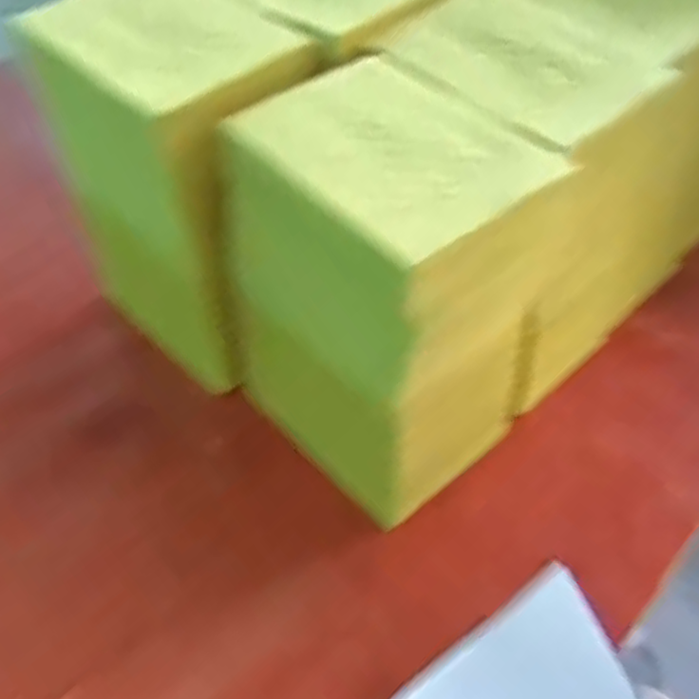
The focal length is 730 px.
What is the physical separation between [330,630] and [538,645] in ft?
0.612

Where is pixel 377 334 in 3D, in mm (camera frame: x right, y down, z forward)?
(14, -8, 378)

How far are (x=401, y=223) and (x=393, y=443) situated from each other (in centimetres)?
14.5

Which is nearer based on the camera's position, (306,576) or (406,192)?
(406,192)

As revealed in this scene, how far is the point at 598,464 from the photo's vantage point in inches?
20.65

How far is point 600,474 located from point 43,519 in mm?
388

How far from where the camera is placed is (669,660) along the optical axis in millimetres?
1386

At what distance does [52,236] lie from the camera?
633 mm

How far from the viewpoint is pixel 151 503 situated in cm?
50.0

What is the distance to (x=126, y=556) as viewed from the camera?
482mm

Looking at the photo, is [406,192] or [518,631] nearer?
[518,631]

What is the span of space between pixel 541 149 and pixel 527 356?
0.166m

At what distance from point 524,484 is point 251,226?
0.253m

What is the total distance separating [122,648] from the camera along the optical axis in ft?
1.466

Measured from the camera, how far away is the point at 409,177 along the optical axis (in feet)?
1.223

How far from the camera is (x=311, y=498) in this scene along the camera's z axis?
484mm

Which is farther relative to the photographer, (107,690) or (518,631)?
(107,690)

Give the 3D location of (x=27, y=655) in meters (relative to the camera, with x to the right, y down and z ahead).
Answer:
(-0.195, 0.185, 0.442)

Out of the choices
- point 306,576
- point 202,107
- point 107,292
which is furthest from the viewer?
point 107,292

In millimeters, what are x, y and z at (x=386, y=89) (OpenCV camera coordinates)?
(21, -147, 415)

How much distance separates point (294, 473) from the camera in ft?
1.640

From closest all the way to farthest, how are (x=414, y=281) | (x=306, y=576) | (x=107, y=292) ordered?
(x=414, y=281), (x=306, y=576), (x=107, y=292)

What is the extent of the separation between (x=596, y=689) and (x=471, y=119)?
28.5 centimetres
